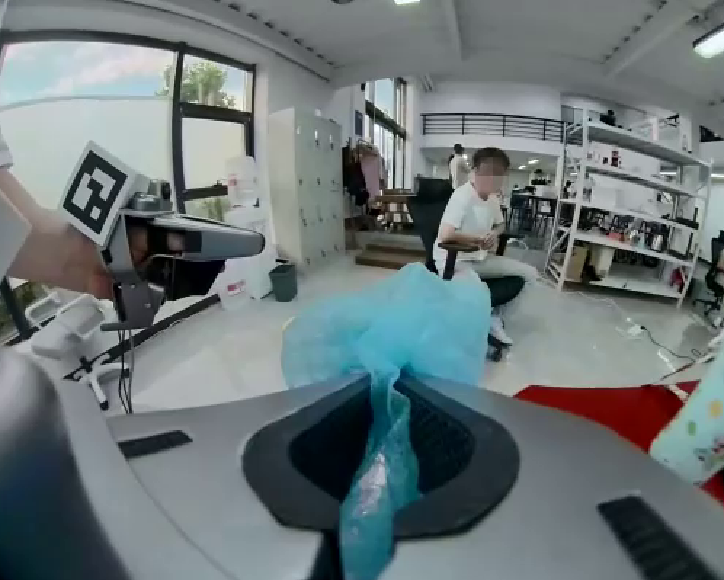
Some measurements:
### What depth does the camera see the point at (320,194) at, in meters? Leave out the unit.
2.47

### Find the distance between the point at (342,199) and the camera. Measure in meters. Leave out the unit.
2.85

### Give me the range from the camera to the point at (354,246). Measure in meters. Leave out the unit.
3.47

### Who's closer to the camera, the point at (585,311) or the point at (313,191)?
point at (585,311)

